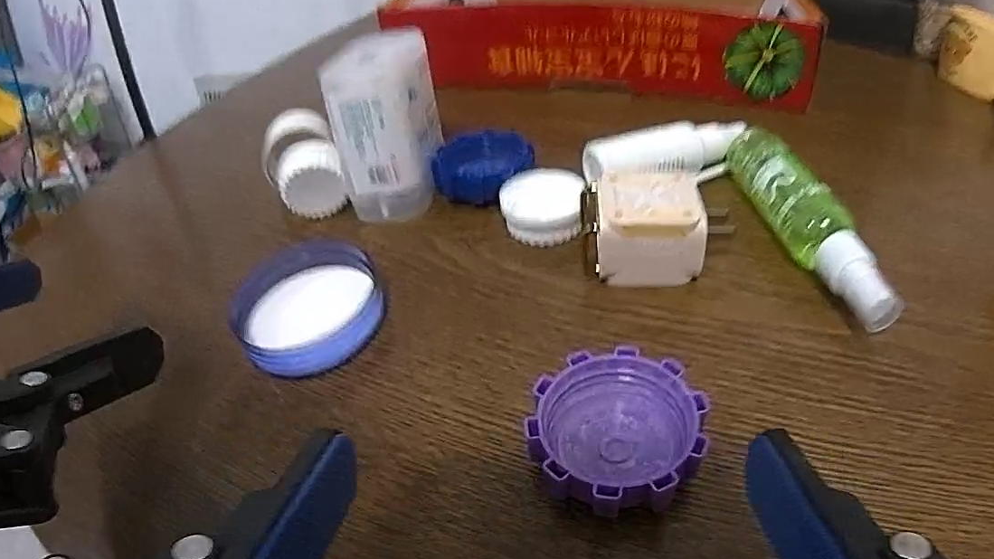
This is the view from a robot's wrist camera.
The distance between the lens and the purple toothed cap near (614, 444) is 157 millimetres.
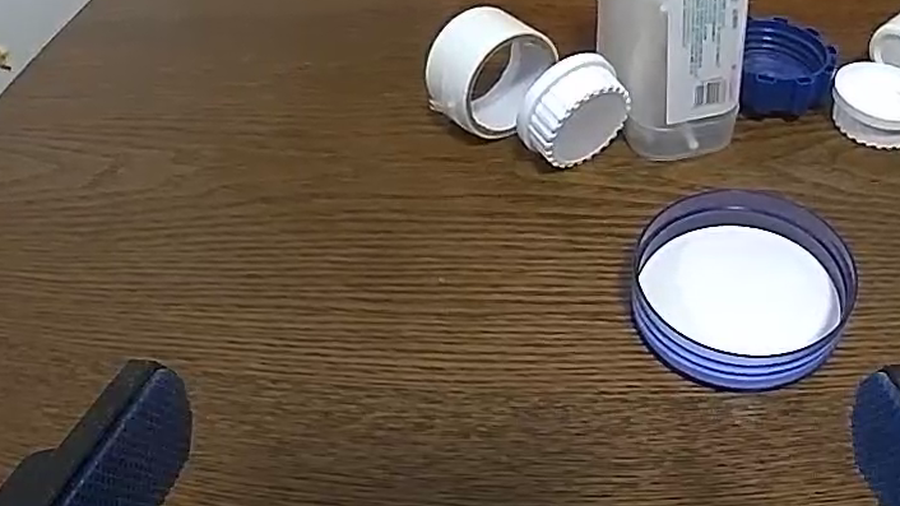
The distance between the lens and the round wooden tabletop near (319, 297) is 236 millimetres.
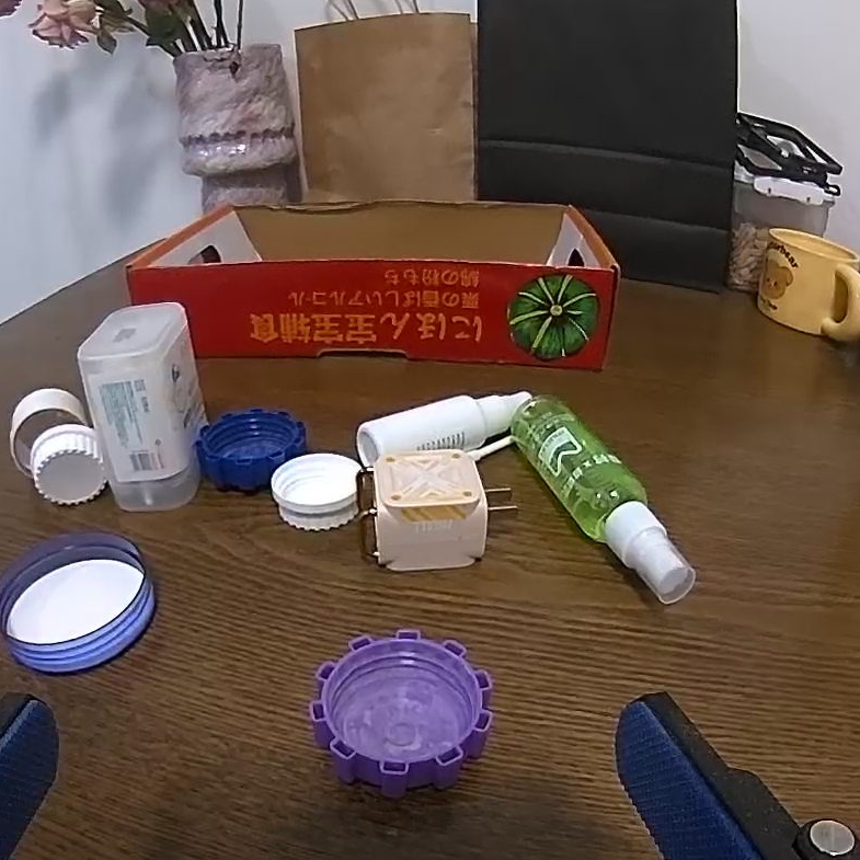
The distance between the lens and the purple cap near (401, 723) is 189 millimetres.
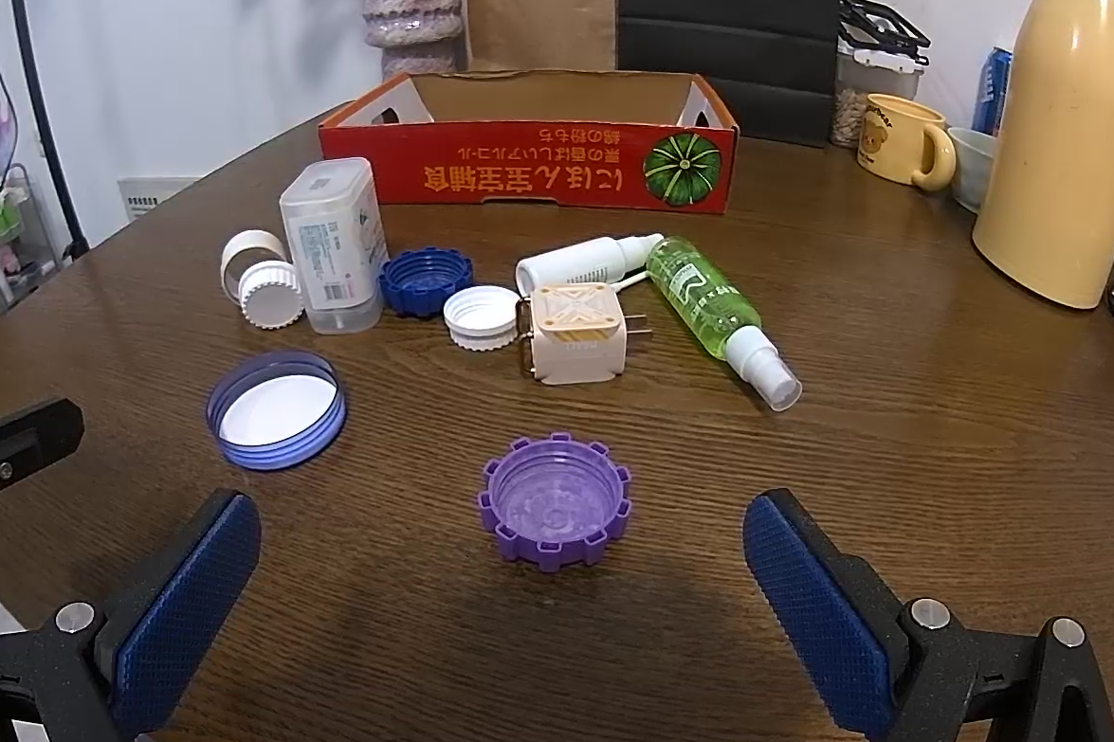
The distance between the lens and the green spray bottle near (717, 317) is 266 millimetres.
